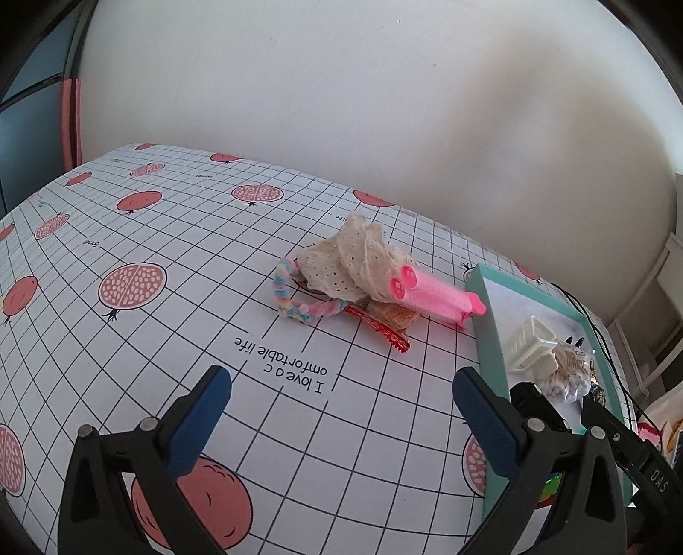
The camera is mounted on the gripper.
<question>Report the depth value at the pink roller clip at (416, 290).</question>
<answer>16.2 centimetres</answer>
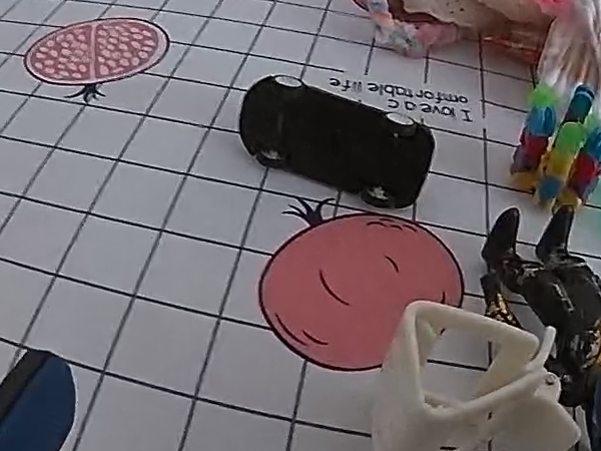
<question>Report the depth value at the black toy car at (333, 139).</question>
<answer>22.4 centimetres</answer>
